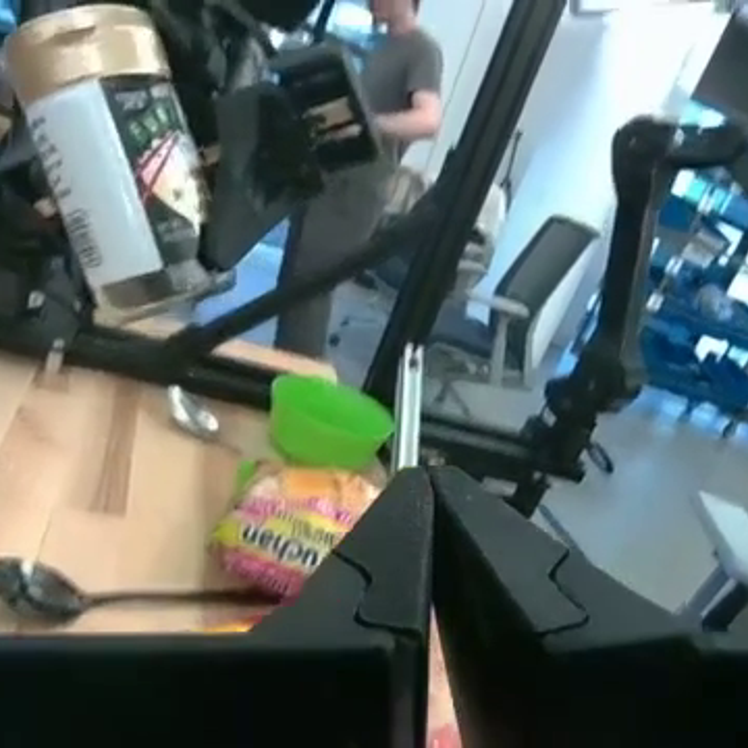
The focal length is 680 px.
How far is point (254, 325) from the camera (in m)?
0.632
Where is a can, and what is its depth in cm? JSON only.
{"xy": [86, 59], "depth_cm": 24.0}
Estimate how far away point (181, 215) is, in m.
0.261
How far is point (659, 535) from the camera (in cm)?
311.1
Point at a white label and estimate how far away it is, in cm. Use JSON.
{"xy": [75, 138], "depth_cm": 24.6}
